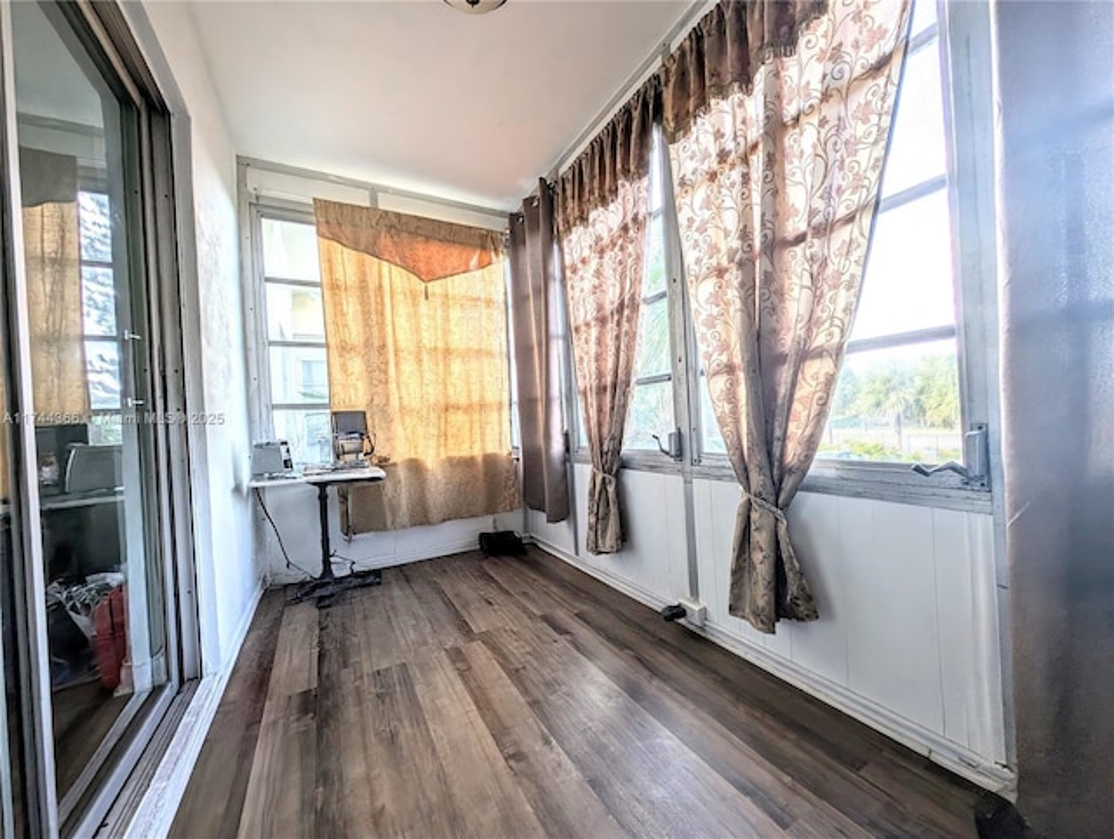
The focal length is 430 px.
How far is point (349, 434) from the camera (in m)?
2.895
